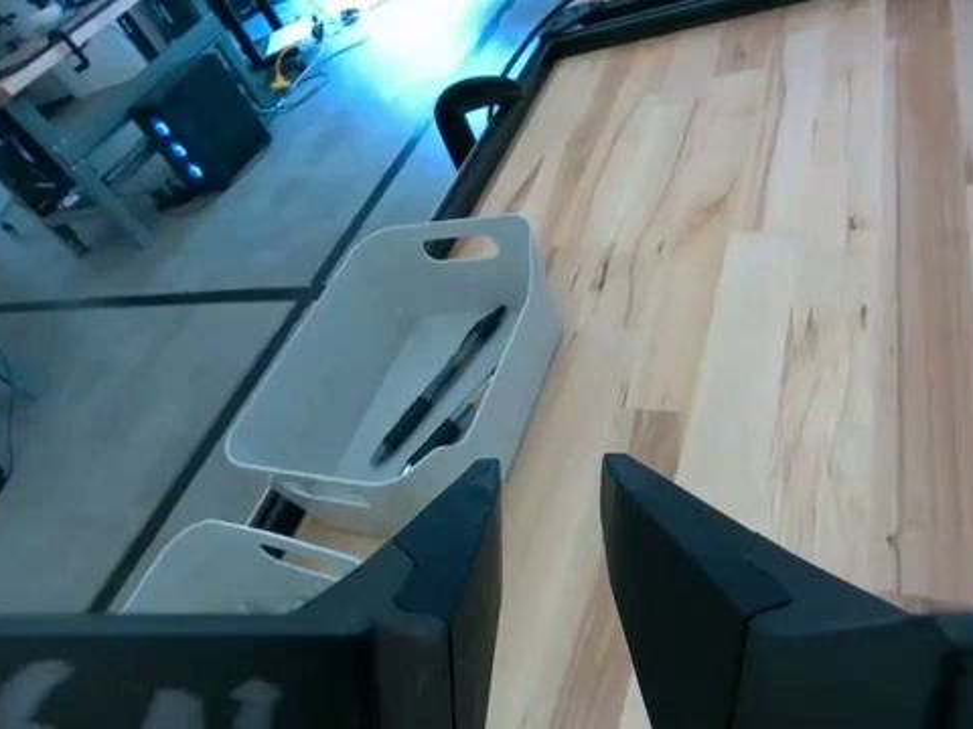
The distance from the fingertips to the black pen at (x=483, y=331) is 35 cm.
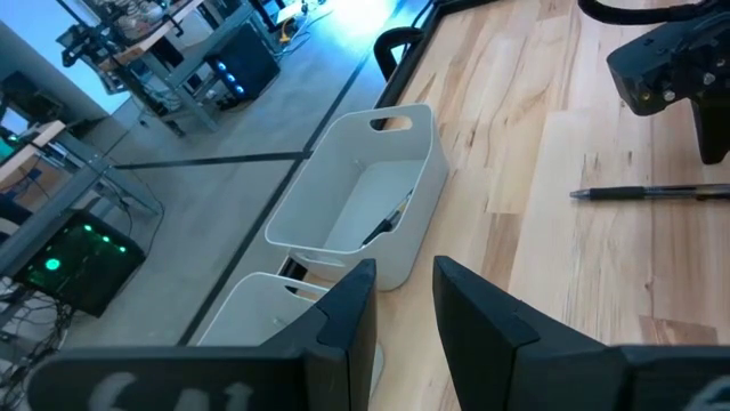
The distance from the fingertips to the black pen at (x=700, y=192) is 31 cm.
